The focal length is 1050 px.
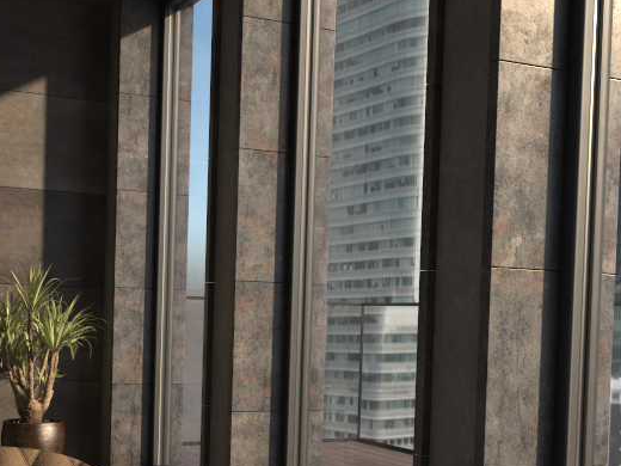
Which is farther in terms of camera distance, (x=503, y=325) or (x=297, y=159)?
(x=297, y=159)

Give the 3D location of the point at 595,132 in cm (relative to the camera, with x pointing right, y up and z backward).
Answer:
(84, 29, -322)

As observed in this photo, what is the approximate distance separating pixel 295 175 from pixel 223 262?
0.54m

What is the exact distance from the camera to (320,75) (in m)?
4.85

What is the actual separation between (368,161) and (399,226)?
0.38 metres

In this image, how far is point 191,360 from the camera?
6.09m

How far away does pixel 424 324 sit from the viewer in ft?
11.2

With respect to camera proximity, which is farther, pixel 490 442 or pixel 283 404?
pixel 283 404

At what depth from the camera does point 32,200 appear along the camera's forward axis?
262 inches

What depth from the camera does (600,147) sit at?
3.19m

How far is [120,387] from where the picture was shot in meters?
6.49

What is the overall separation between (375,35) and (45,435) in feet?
10.3

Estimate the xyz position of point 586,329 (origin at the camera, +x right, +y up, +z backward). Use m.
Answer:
(0.83, -0.29, -3.17)

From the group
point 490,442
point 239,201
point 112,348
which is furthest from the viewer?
point 112,348

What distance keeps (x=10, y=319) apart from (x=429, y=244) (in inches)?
136

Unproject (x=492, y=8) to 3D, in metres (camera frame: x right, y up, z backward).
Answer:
(0.53, 0.65, -3.22)

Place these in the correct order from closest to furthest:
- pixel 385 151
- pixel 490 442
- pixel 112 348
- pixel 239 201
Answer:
pixel 490 442 → pixel 385 151 → pixel 239 201 → pixel 112 348

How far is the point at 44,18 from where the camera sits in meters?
6.77

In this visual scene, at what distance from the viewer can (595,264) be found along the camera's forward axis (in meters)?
3.16

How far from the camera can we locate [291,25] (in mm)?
5031

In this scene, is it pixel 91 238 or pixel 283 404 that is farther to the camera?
pixel 91 238

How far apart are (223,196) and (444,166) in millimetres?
1851

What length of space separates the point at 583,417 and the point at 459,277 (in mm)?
568
